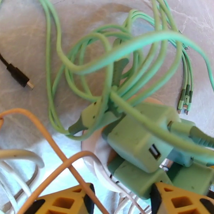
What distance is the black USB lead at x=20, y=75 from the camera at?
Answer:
around 3.8 inches
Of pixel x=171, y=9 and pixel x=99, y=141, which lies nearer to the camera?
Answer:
pixel x=99, y=141
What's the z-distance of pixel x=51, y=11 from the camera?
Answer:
around 4.0 inches
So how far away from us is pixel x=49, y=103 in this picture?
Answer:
around 4.6 inches
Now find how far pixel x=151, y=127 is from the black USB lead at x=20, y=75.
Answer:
around 3.9 inches
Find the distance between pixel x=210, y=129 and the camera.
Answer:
around 11.4 inches
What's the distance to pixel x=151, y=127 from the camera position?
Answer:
around 2.5 inches
